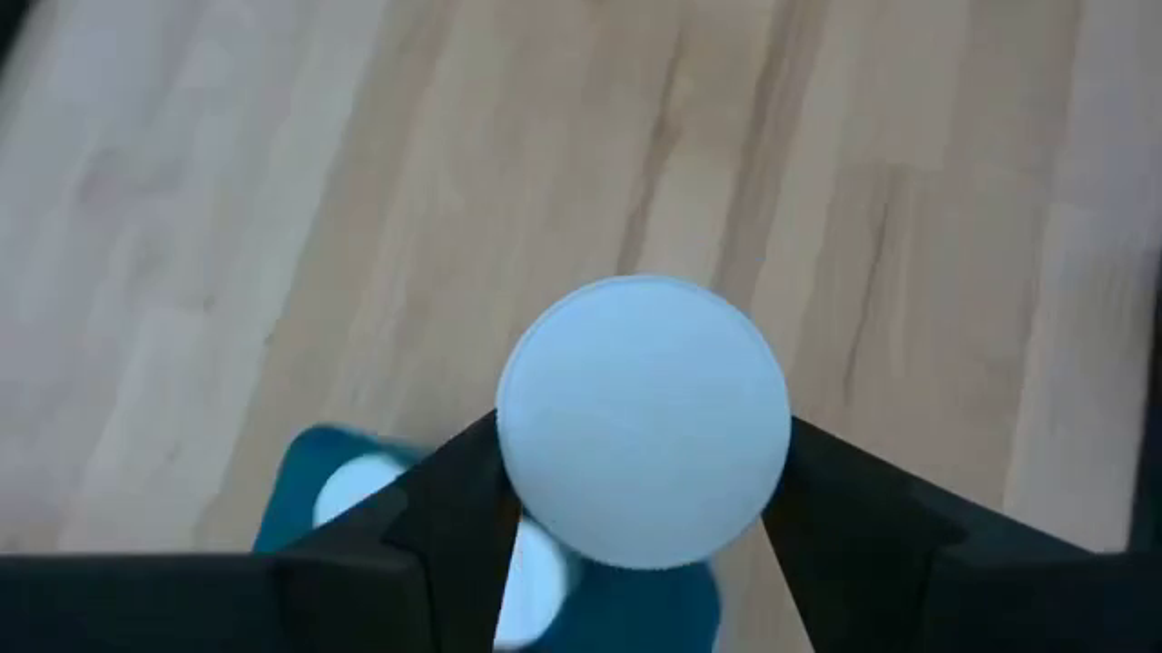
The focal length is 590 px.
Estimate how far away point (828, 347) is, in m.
0.27
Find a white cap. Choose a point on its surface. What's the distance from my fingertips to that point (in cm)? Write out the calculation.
Where the fingertips would meet: pixel (640, 435), depth ≈ 11.0 cm
White cap: pixel (643, 410), depth ≈ 9.2 cm
Ahead = object depth - fingertip depth = 9.2 - 11.0 = -1.8 cm
Right of the fingertips ≈ -0.1 cm
Down from the fingertips ≈ -0.7 cm
Straight-line distance = √(ahead² + right² + down²) = √((-1.8)² + (-0.1)² + (-0.7)²) = 1.9 cm
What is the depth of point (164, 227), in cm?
35.9
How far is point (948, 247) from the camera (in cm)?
27.0
